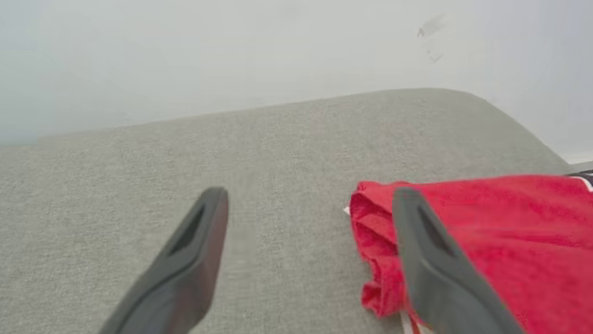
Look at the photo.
What's the depth to the surface at <566, 151>? About 77.2 centimetres from the camera.
Camera-to-red jersey at <557, 273> range? It's about 18.2 centimetres away.
Depth check: which is nearer the camera, the surface at <528, 285> or the surface at <69, 54>? The surface at <528, 285> is nearer.
what is distance between the red jersey at <557, 273> and the surface at <528, 285> About 1.5 centimetres.
Need depth of the surface at <398, 70> from the camera. 64.2 centimetres, roughly.
Is the surface at <372, 244> in excess of 30 centimetres from the lens? no
